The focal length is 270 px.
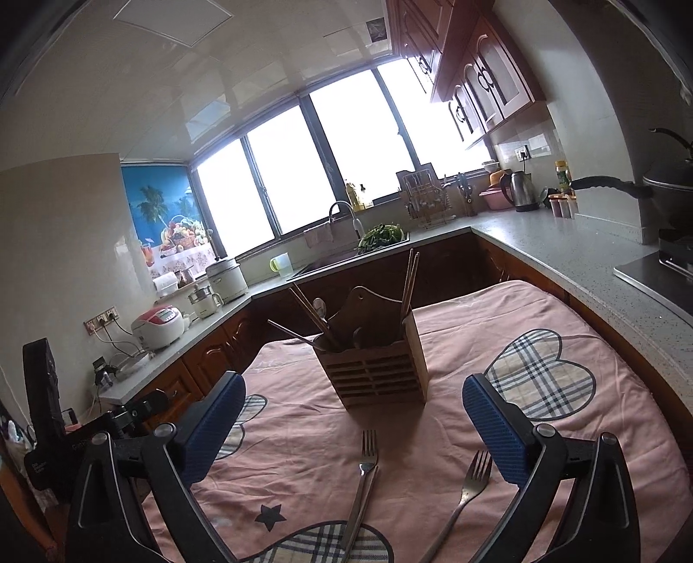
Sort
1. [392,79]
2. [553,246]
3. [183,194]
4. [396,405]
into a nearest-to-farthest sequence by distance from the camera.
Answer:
[396,405] < [553,246] < [392,79] < [183,194]

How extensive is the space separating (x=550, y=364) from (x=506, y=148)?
1.792 meters

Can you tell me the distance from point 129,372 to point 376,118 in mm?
2389

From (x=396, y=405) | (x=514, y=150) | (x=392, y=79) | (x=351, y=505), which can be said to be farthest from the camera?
(x=392, y=79)

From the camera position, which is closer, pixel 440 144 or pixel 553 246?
pixel 553 246

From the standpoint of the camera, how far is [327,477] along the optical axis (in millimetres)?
294

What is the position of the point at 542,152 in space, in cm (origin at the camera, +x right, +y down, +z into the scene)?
(101.9, -77.9, 100.2)

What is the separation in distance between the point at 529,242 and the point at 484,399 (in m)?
0.819

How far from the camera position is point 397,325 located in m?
0.398

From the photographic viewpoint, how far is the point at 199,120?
1543mm

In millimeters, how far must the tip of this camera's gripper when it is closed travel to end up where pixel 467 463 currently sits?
232

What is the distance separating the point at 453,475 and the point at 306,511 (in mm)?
182

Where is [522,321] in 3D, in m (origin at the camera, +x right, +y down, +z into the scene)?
(0.329, 0.047, 0.439)

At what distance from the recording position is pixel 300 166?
81.15 inches

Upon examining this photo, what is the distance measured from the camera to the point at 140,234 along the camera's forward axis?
1526 millimetres

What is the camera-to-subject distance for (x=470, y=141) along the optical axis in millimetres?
1416

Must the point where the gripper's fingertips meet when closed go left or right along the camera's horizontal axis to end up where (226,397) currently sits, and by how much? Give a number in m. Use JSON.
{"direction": "left", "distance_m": 0.050}

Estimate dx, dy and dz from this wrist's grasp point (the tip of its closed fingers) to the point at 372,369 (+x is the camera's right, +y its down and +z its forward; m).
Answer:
(0.028, 0.068, 0.248)

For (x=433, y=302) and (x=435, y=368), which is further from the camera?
(x=433, y=302)

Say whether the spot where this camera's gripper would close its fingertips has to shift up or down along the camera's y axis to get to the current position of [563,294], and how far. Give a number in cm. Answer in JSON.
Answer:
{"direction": "up", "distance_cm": 4.2}

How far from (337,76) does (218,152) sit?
1.334 metres

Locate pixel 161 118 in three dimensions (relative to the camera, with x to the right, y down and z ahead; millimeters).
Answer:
(-1348, -1268, 1192)

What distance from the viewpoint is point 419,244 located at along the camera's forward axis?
1.357 meters

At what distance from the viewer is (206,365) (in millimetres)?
1189

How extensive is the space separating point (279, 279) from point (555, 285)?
1.748 metres

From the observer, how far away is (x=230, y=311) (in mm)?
1472
